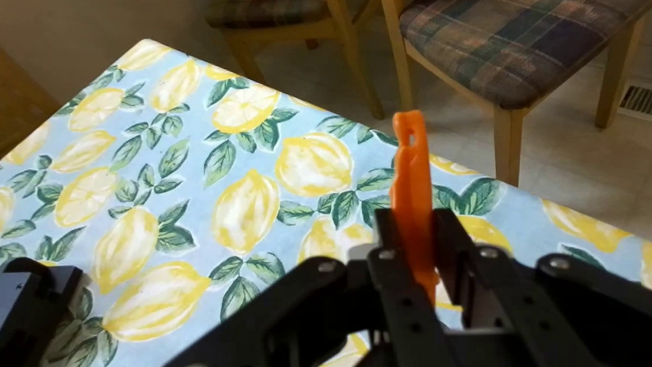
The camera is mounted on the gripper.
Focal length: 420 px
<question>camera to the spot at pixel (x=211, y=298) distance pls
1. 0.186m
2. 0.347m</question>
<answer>2</answer>
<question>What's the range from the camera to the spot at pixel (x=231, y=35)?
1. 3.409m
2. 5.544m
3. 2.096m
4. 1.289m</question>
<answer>4</answer>
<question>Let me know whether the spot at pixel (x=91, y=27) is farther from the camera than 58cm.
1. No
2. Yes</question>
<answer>2</answer>
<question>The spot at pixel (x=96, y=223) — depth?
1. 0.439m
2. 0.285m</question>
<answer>1</answer>
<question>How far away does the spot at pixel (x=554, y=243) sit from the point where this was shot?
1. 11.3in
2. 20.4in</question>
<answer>1</answer>
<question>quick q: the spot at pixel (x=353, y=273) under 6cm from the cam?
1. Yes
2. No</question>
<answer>2</answer>
